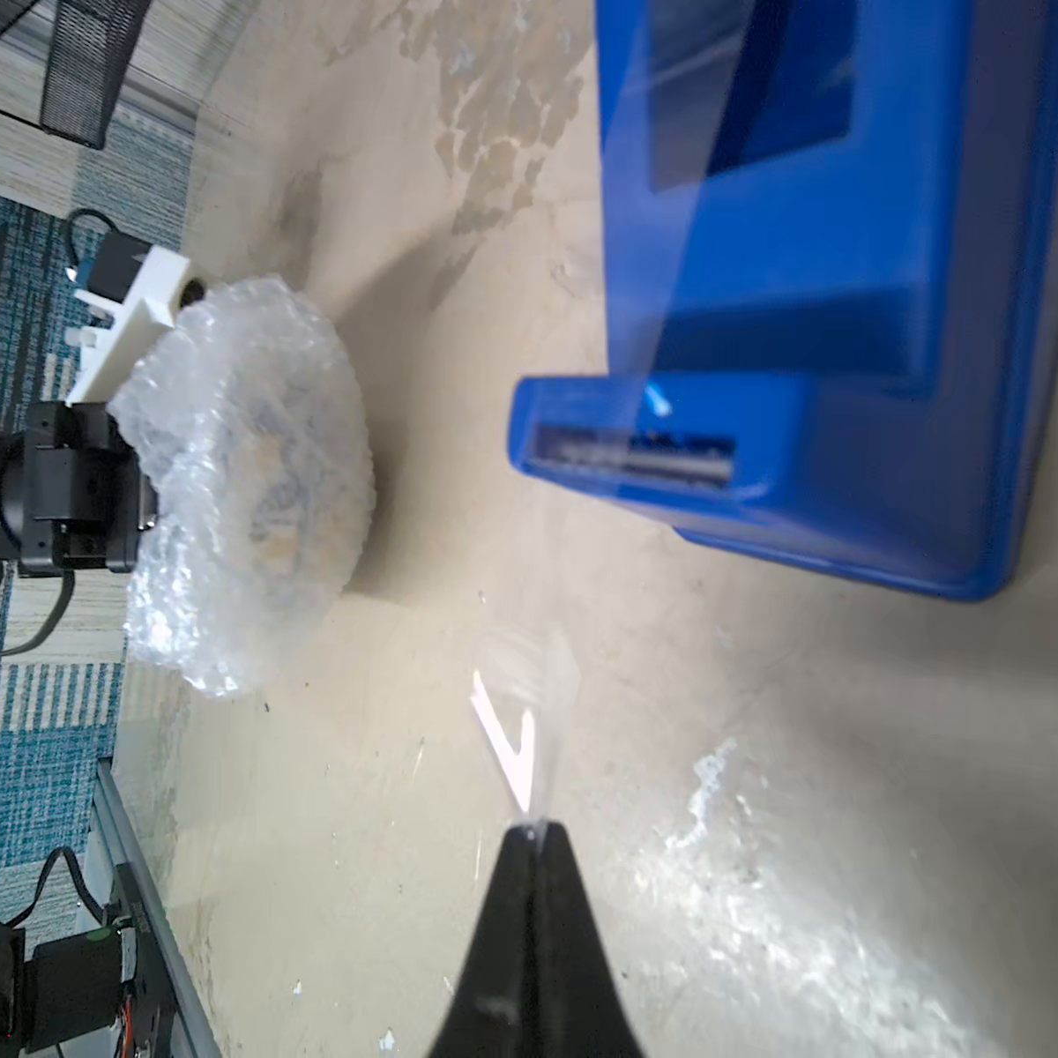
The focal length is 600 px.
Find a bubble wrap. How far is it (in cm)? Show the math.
Position in the image: (239, 413)
Edge pixels: (158, 492), (372, 476)
Size in the image = √((372 − 158)² + (492 − 476)²) = 215 px
True size ≈ 6.5 cm
Distance = focal length × true size / size in the image = 600 × 6.5 / 215 = 18.1 cm
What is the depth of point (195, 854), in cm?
39.8
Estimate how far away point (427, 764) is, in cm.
21.1
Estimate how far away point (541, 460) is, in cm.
8.4
